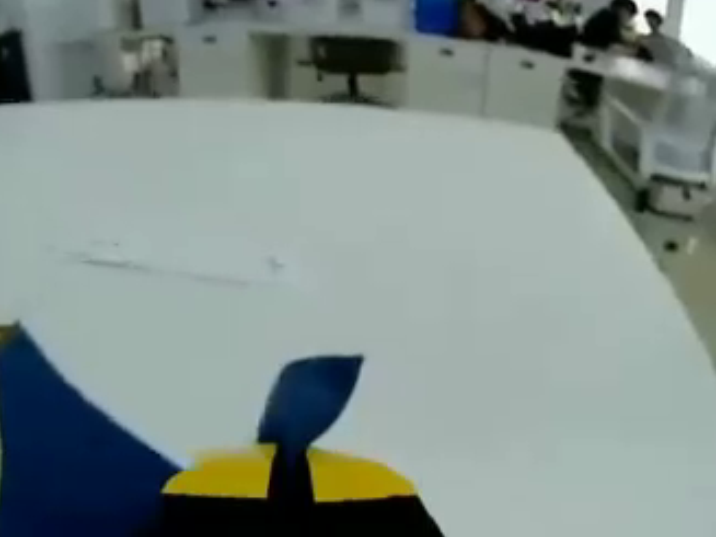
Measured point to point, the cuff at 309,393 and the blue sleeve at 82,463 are 23.8 centimeters apart.
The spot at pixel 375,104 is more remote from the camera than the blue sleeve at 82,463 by 280.2 centimeters.
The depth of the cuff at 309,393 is 13.8 centimeters.
